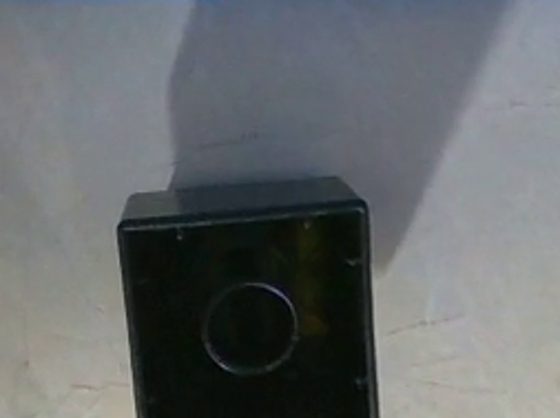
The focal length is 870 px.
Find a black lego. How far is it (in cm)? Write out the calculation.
Location: (249, 317)
Edges: (130, 324), (370, 302)
Size in the image = √((370 - 130)² + (324 - 302)²) = 241 px
Physical size ≈ 3.1 cm
Depth = focal length · physical size / size in the image = 870 · 3.1 / 241 = 11.2 cm
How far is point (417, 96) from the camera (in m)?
0.131
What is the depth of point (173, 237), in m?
0.109
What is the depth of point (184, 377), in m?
0.113
